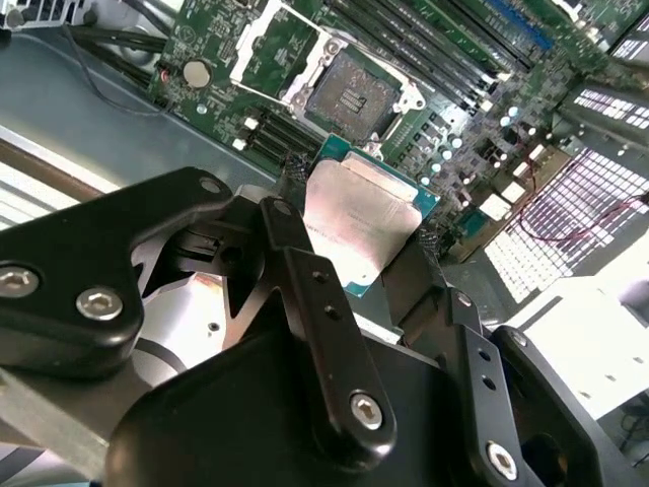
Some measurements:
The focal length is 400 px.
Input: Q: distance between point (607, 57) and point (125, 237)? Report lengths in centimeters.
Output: 29.2cm
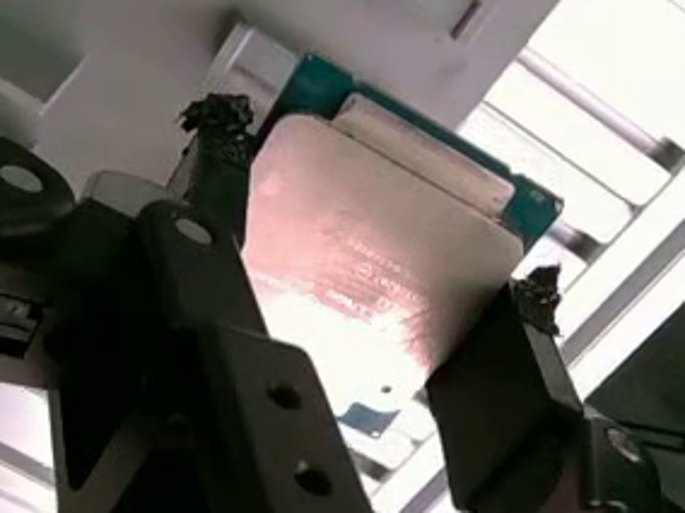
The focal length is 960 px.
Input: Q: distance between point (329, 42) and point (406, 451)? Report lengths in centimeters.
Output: 16.4cm
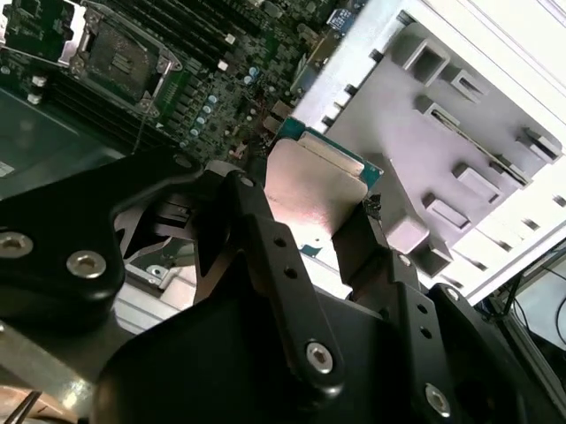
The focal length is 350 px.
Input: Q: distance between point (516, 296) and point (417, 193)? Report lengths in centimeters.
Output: 129.2cm
